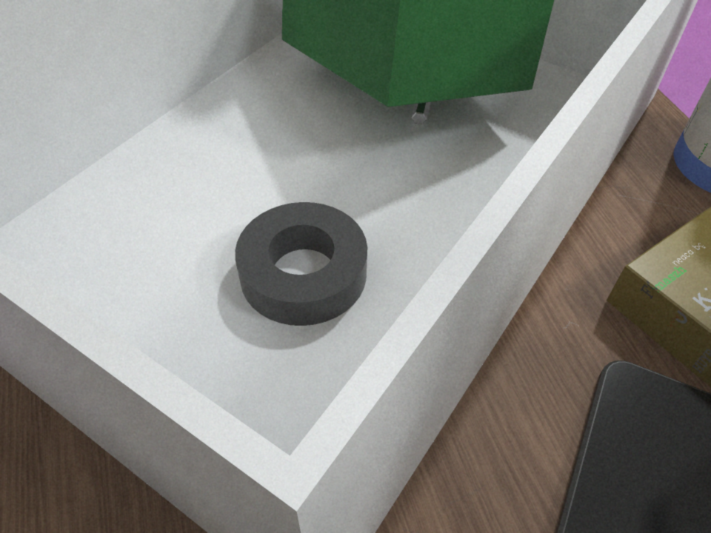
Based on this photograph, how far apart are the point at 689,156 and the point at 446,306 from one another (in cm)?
27.6

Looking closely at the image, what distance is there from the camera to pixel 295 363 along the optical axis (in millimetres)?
282

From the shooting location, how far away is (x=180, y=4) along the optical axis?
367mm

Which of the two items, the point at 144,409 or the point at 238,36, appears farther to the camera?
the point at 238,36

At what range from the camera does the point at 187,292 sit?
30.7 centimetres

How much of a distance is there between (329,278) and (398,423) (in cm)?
12.2

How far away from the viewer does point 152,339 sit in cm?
29.0

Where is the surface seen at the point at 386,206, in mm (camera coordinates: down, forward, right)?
(-33, 346, 17)

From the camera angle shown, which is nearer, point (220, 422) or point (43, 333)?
point (220, 422)

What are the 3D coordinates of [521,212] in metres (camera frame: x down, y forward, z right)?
(-0.017, 0.191, 0.051)

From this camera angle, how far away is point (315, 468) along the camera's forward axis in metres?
0.13

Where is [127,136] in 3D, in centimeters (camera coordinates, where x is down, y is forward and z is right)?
(-7.9, 37.9, -14.0)

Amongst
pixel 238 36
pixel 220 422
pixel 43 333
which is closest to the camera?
pixel 220 422

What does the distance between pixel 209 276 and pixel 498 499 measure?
0.17 metres

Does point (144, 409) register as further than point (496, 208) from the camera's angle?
No

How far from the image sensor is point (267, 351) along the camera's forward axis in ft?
0.94

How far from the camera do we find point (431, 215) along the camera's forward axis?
1.123 ft

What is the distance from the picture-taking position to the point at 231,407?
26.8cm

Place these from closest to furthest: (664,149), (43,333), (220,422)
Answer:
(220,422) < (43,333) < (664,149)

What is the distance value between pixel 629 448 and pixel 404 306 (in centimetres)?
11.5

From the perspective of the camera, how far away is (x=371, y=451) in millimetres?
163

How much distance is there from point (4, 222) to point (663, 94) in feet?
1.37
